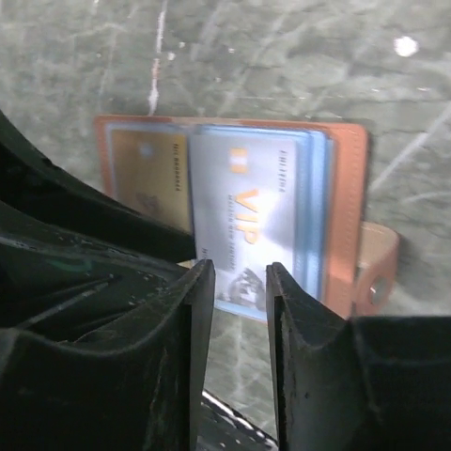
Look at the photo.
Q1. Along the approach direction, how far is the card holder at (x=361, y=268) past the fingertips in cm?
A1. 0.7 centimetres

Q2. sideways offset the card holder at (x=361, y=268) vs gripper
(in cm)
A2. right: 5.1 centimetres

